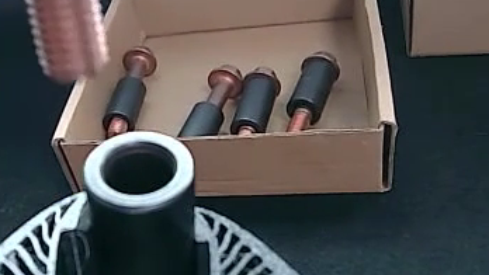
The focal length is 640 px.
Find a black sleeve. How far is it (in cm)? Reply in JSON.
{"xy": [141, 265], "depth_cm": 12.0}
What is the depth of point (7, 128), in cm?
39.1
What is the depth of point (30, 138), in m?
0.379
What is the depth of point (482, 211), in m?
0.274
